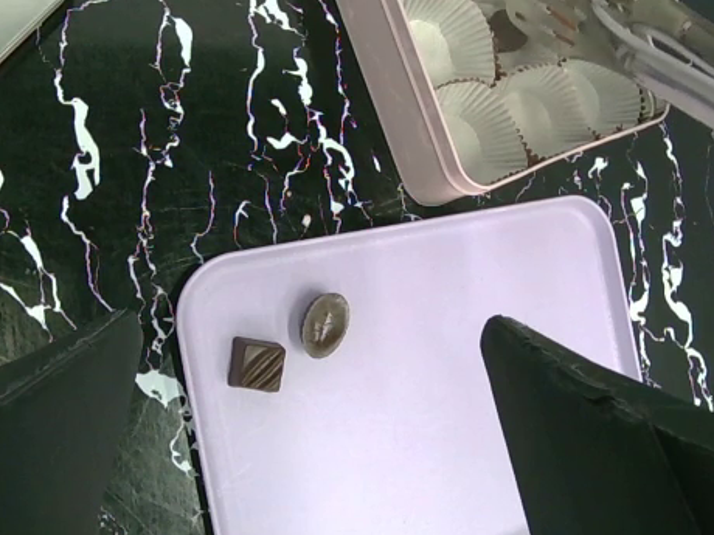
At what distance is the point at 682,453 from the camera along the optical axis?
0.07 meters

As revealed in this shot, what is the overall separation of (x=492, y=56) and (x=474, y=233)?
0.363ft

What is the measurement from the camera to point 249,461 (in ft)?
1.06

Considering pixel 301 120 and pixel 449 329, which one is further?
pixel 449 329

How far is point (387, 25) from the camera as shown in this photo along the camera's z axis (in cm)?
33.4

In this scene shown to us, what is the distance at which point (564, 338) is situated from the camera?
423 mm

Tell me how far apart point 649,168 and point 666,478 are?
1.488 ft

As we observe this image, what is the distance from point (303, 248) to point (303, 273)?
0.01 meters

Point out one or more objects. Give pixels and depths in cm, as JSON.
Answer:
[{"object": "black marbled table", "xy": [207, 106], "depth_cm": 32.9}, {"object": "tin", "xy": [395, 82], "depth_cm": 34.8}]

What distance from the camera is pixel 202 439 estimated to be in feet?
1.02

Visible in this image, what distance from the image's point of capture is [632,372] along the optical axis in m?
0.44

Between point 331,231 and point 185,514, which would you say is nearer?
point 185,514

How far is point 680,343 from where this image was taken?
476mm

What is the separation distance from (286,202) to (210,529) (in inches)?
7.12

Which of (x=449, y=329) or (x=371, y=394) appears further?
(x=449, y=329)

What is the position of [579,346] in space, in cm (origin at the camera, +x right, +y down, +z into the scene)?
(15.3, 5.4, 42.8)

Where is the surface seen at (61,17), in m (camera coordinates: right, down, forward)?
(-0.153, -0.129, 0.298)

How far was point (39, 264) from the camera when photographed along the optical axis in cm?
28.7
